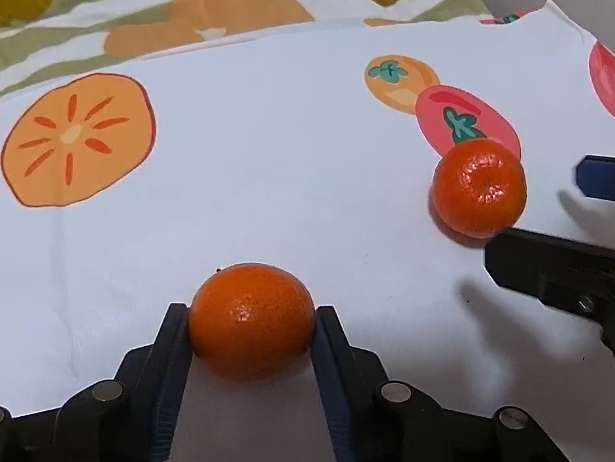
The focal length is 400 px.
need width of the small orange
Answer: 3.5 centimeters
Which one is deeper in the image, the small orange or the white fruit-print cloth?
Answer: the white fruit-print cloth
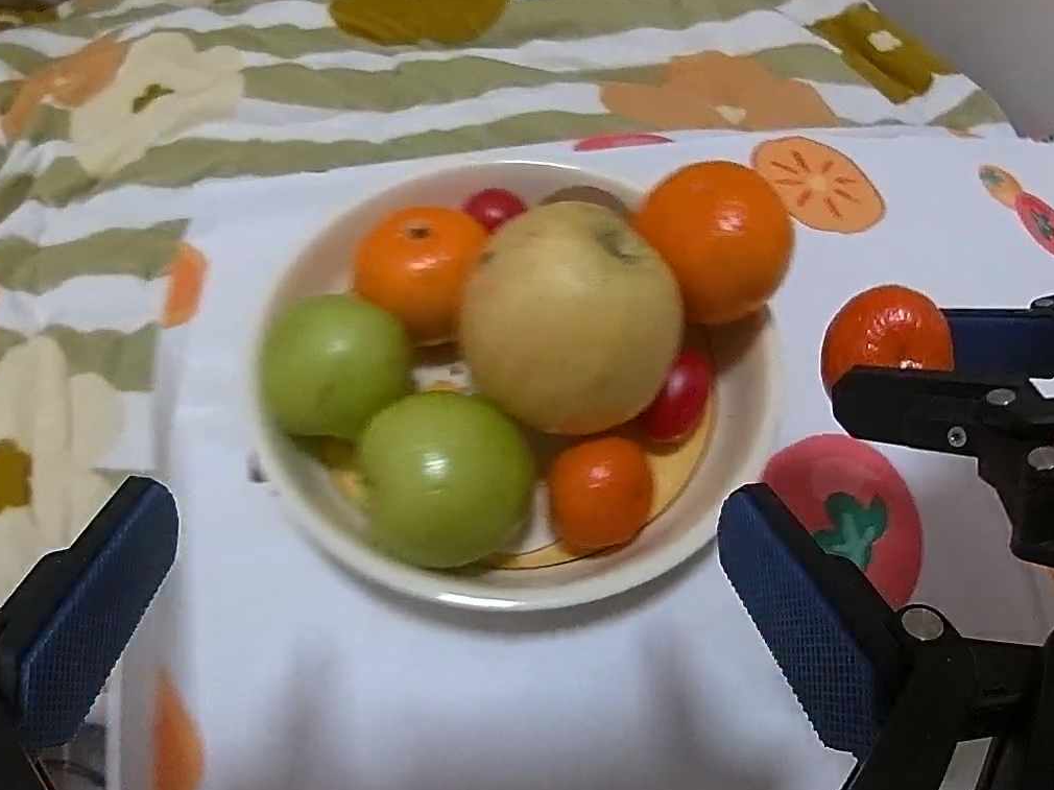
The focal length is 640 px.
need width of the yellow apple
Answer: 6.8 centimeters
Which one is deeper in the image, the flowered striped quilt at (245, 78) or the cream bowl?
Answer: the flowered striped quilt
